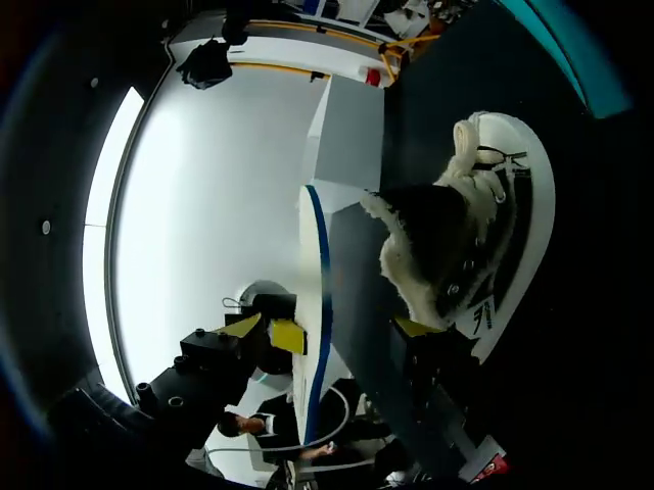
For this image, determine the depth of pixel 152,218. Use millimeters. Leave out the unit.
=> 1324
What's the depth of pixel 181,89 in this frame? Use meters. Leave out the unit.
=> 1.344
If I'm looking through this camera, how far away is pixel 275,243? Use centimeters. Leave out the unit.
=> 153.7
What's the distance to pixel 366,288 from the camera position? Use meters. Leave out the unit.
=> 0.437
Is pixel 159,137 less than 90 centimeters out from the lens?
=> No
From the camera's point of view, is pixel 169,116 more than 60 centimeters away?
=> Yes
